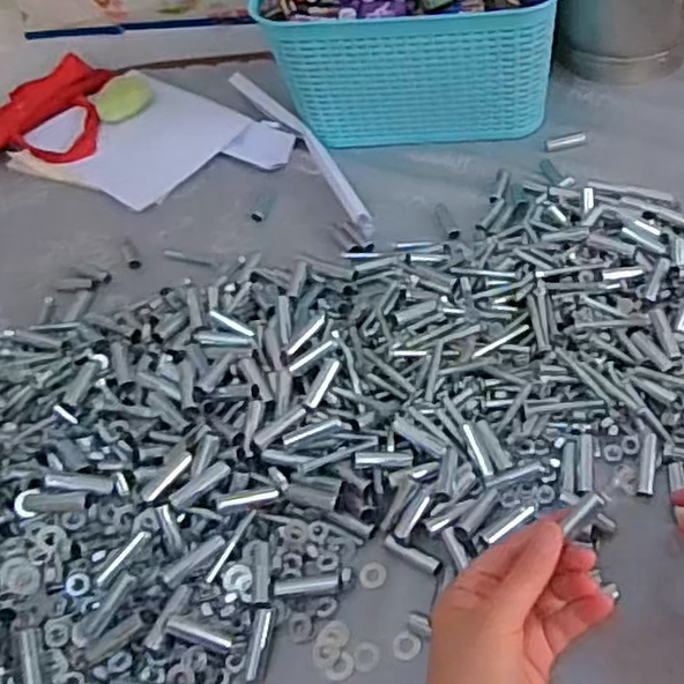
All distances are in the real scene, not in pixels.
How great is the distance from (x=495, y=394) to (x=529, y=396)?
0.085 ft

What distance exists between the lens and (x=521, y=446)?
504mm

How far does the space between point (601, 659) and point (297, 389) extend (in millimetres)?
268

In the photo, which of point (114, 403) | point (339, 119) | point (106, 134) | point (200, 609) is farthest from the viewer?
point (106, 134)

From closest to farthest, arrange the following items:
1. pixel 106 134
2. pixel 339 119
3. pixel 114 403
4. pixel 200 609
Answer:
pixel 200 609, pixel 114 403, pixel 339 119, pixel 106 134

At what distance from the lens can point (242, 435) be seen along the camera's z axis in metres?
0.533

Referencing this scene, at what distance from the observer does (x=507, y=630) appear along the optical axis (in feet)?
1.162

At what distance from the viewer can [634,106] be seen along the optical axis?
0.721 meters

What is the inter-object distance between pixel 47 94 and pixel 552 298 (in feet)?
2.071

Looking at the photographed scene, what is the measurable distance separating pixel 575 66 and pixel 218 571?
609 millimetres

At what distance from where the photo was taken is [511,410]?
51.0 centimetres

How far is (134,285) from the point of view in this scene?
68.9 centimetres

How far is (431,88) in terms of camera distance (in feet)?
2.289

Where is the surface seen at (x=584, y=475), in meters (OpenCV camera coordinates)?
(0.162, 0.088, 0.478)

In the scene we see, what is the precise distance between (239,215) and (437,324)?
10.04 inches

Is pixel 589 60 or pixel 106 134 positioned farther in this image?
pixel 106 134

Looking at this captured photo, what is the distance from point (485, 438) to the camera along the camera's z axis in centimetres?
50.5

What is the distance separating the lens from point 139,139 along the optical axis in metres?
0.824

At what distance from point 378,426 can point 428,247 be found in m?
0.187

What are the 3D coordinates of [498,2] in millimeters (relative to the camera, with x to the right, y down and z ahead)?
(136, -289, 623)

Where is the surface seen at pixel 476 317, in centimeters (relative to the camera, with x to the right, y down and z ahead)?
(10.4, -1.9, 55.6)

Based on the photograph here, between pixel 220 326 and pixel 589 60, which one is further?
pixel 589 60

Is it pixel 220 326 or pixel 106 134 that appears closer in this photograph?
pixel 220 326
